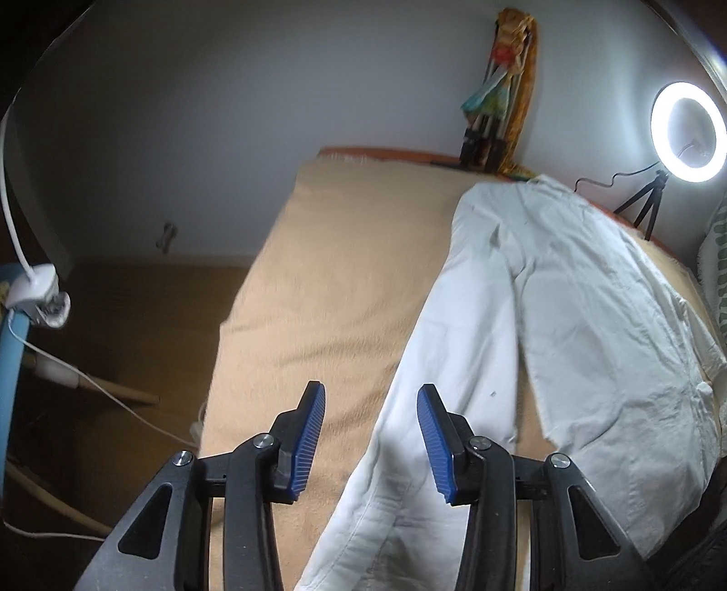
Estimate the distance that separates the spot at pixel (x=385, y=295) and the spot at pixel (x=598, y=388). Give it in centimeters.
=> 20.1 cm
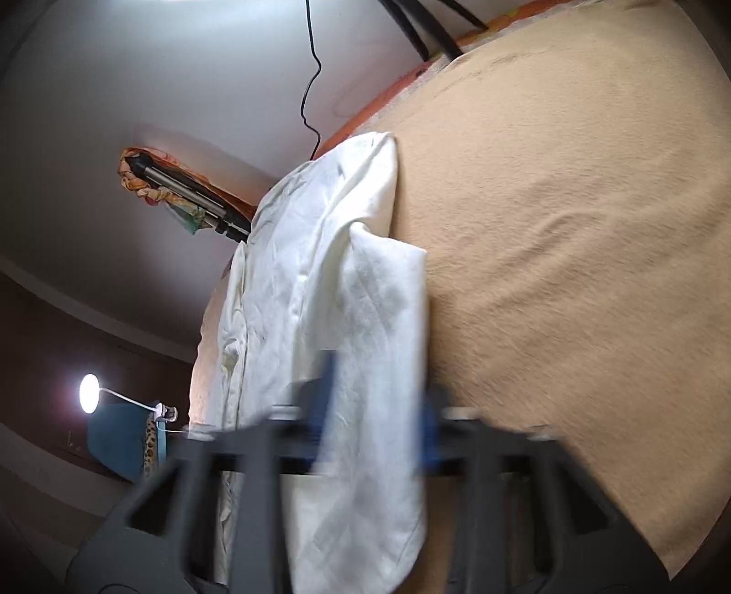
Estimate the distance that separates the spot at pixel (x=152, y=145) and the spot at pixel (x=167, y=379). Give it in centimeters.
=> 154.4 cm
